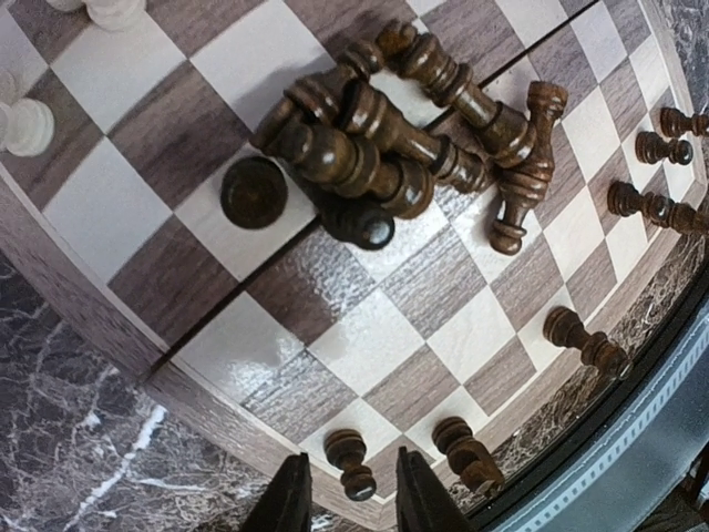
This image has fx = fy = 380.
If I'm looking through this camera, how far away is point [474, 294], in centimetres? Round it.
13 centimetres.
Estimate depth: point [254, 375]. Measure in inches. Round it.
5 inches.
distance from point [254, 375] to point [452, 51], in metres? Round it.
0.12 metres.
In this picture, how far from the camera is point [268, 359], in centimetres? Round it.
12 centimetres.
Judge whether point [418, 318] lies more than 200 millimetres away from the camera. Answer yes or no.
No.
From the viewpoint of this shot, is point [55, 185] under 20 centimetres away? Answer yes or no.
Yes.
